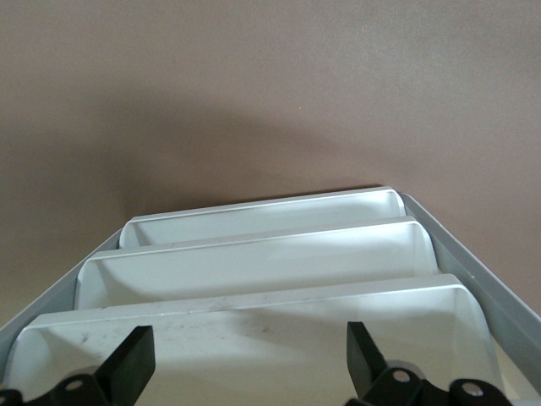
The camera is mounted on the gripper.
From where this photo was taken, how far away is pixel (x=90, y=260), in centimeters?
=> 25.5
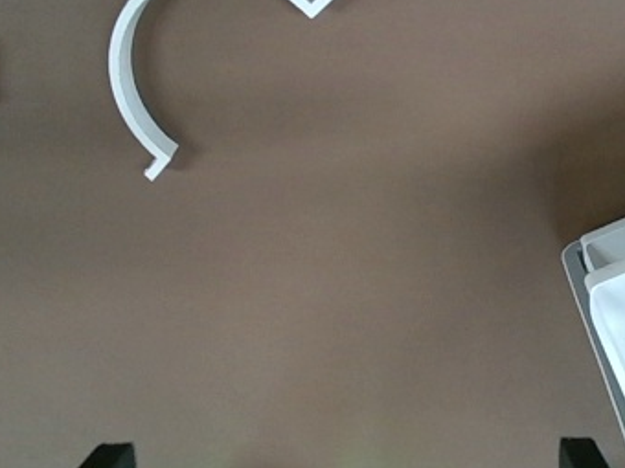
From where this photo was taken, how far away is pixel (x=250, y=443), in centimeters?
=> 69.8
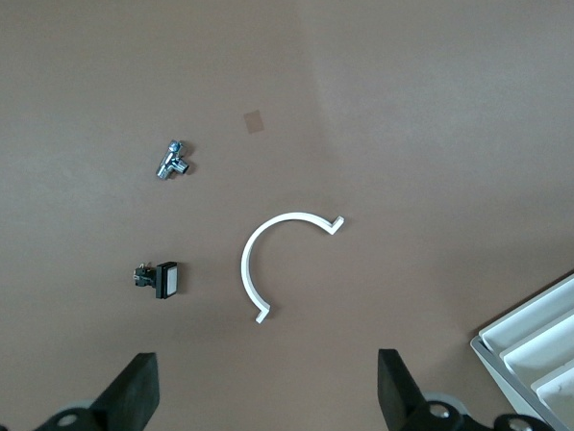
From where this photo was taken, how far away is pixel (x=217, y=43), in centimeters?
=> 54.0
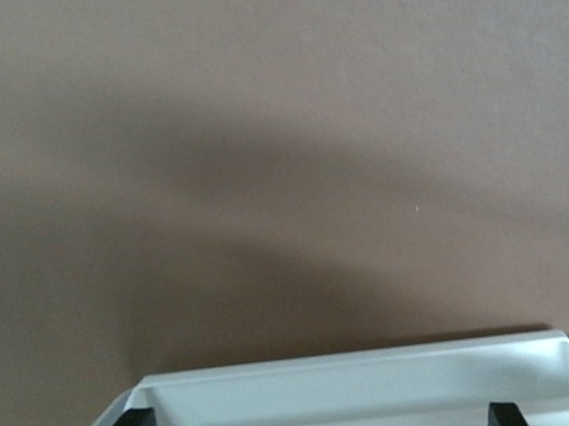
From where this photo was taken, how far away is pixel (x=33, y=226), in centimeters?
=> 34.5
